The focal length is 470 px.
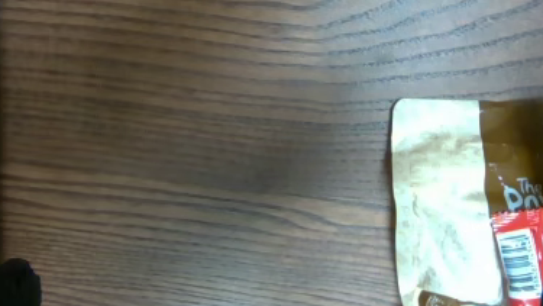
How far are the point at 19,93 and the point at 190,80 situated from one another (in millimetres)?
90

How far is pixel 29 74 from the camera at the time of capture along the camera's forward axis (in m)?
0.24

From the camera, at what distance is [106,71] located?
240 mm

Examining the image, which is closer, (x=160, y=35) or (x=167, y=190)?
(x=160, y=35)

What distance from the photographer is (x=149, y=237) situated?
262mm

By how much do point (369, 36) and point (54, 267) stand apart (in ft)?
0.70

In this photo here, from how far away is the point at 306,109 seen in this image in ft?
0.79

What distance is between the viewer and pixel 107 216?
260mm

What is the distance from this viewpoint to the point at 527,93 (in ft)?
0.77

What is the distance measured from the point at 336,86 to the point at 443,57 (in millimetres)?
56

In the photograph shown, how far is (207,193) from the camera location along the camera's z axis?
0.25 m

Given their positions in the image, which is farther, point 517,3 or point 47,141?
point 47,141

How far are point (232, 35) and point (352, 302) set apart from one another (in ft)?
0.52

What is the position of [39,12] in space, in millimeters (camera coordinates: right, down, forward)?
(-116, -71, 233)

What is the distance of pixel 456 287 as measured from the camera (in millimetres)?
238

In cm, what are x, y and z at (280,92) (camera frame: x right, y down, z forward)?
(0.4, -3.1, 23.9)

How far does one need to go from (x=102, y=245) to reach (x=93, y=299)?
0.03 meters

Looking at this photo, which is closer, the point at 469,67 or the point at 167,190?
the point at 469,67

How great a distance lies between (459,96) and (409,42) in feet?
0.12

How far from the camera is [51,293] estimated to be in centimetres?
27.3

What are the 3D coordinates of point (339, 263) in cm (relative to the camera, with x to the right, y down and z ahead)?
(3.7, 6.0, 26.2)
